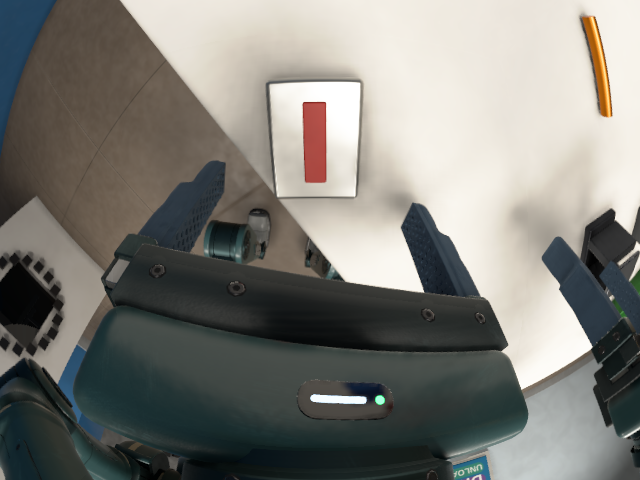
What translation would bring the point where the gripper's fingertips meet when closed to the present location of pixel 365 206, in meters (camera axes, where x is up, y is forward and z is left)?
(-0.004, 0.020, -0.030)

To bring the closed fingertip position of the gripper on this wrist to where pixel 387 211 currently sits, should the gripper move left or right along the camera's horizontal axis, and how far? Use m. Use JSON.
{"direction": "right", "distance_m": 0.045}

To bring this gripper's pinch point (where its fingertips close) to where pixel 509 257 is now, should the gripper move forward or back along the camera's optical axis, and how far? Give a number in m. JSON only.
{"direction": "forward", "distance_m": 0.046}

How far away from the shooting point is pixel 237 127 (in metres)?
0.139

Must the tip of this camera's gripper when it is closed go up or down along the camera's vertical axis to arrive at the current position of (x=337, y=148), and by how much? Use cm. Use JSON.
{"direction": "up", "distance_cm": 2.3}

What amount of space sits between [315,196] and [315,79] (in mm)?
66

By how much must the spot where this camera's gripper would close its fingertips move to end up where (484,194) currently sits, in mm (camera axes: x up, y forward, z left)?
(7, 11, -117)

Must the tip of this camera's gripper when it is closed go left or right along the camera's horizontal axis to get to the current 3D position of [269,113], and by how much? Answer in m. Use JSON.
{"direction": "left", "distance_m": 0.026}

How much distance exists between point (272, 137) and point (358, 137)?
0.045 m

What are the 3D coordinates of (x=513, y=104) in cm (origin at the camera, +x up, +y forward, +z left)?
(8.6, 12.1, -12.3)

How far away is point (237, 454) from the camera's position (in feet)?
0.106

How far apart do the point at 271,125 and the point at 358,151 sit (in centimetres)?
4.8

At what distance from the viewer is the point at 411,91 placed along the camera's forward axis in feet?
0.409

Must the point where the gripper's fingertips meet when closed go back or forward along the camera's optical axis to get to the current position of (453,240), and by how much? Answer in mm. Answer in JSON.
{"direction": "forward", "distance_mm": 36}

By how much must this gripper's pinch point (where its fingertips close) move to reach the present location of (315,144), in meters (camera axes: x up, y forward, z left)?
(0.024, -0.019, 0.002)

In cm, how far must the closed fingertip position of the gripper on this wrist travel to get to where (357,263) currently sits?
7.2

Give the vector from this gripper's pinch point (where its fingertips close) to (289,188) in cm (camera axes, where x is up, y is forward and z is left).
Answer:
(0.4, -0.1, 1.7)

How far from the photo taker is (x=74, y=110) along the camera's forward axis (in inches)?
27.55

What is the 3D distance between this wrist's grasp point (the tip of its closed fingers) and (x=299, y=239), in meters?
0.965

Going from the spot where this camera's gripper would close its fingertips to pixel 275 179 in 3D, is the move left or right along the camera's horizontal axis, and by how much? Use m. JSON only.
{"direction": "left", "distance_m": 0.025}
